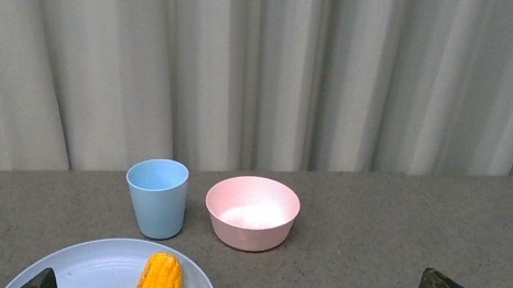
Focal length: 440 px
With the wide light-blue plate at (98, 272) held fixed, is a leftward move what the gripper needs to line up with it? yep
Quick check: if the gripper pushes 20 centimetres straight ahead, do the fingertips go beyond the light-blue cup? nope
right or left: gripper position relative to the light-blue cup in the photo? right
